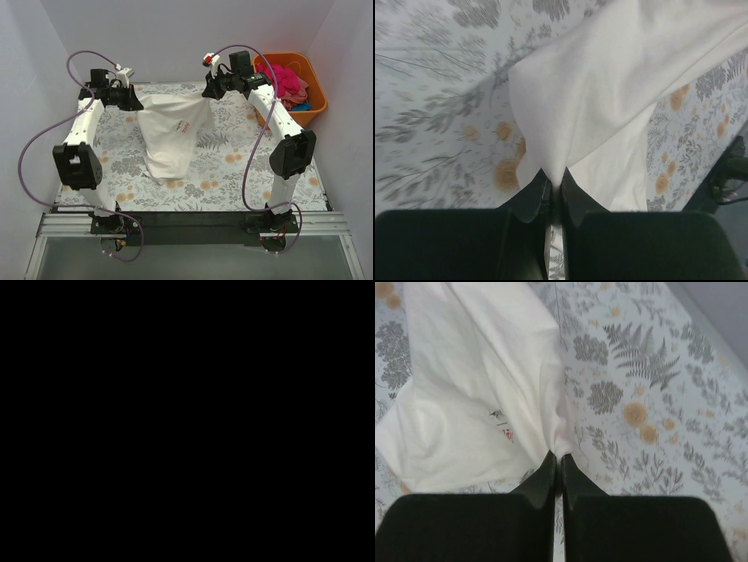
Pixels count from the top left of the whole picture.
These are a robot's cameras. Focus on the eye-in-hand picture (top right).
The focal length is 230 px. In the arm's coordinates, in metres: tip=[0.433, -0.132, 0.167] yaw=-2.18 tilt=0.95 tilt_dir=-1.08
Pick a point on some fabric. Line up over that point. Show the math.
Fabric: at (608, 76)
Going straight down, the gripper lands at: (493, 151)
Offset right in the picture ≈ 0.064 m
Offset up in the picture ≈ 0.070 m
Picture right, in the arm's axes = (cos(yaw), sin(yaw)) = (cos(-2.18), sin(-2.18)) = (-0.572, -0.820)
Picture up, in the arm's axes = (-sin(yaw), cos(yaw)) = (0.820, -0.572)
Move = offset right * picture right + offset up * picture up = 0.064 * (-0.572, -0.820) + 0.070 * (0.820, -0.572) = (0.021, -0.093) m
Target = tip + move = (0.433, -0.132) + (0.021, -0.093) = (0.454, -0.225) m
Length of the move = sqrt(0.021^2 + (-0.093)^2) = 0.095 m
Lined up before moving (within 0.02 m)? 0.095 >= 0.02, so no
